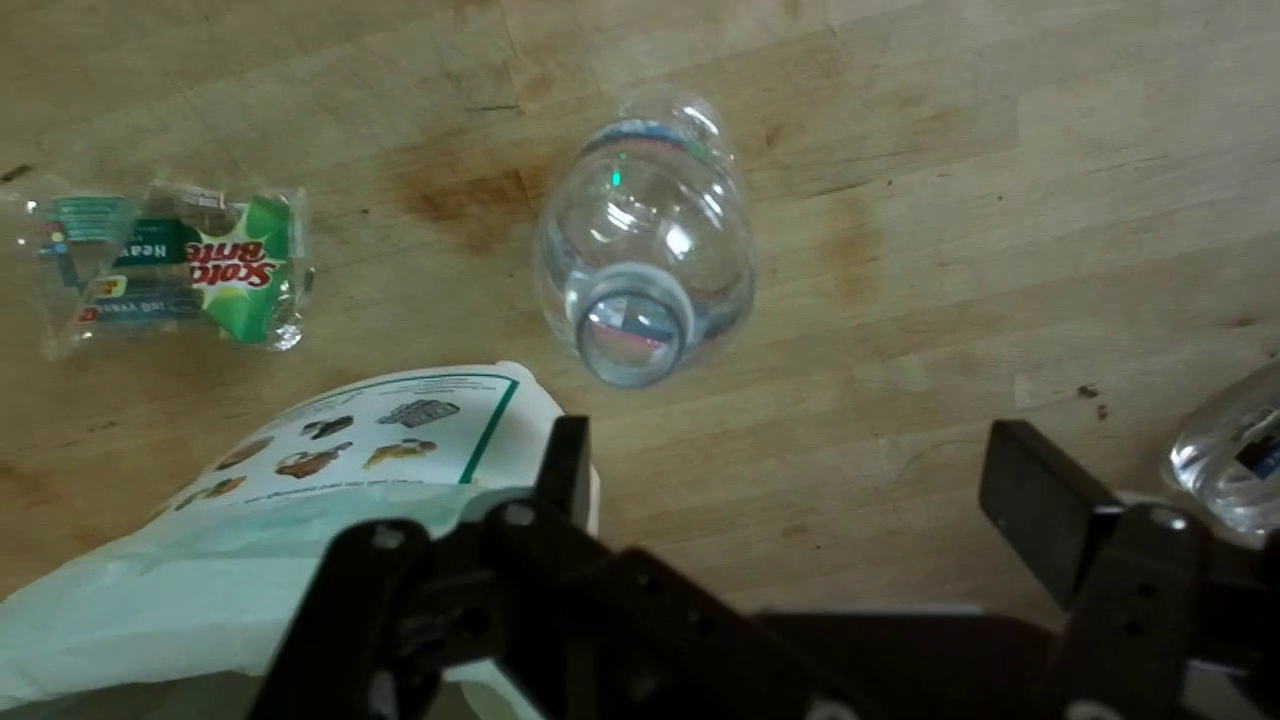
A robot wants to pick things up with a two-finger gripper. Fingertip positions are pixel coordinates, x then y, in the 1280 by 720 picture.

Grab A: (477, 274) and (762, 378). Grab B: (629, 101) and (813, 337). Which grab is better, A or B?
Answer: A

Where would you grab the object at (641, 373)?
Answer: [[612, 403], [736, 179]]

